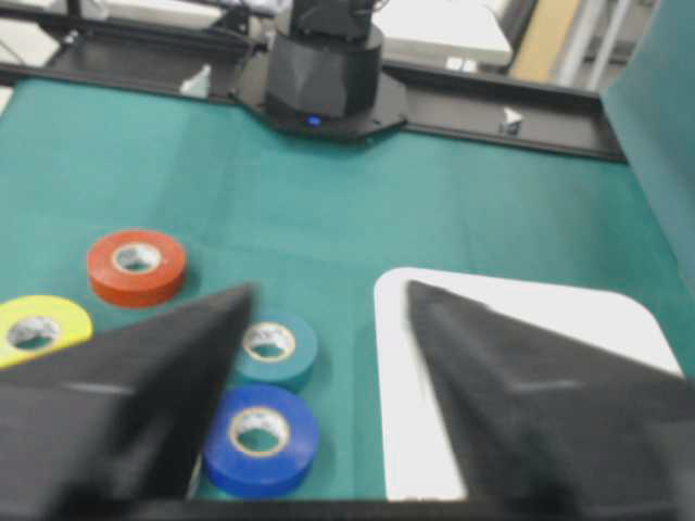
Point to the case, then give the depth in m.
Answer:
[396,413], 0.081 m

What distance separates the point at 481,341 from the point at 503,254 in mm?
571

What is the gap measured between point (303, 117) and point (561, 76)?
94.43 inches

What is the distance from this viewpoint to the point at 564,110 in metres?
0.941

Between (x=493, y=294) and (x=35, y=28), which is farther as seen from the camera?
(x=35, y=28)

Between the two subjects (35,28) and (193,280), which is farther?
(35,28)

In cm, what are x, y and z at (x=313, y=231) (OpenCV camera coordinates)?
(-2.8, -3.4, 62.6)

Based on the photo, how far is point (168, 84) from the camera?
2.643ft

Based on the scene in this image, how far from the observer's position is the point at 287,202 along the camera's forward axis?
0.655 meters

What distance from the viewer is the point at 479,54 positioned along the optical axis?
1.158 metres

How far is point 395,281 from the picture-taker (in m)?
0.515

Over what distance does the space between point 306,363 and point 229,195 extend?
0.263m

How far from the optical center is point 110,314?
1.667 ft

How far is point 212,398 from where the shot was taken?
0.276 feet

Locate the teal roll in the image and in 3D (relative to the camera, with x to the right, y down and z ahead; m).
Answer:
(277, 345), at (-0.010, 0.011, 0.105)

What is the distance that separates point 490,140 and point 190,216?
1.244 ft

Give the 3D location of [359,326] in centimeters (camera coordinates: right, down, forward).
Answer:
(0.2, 0.9, 11.5)

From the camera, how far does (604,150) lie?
850 millimetres
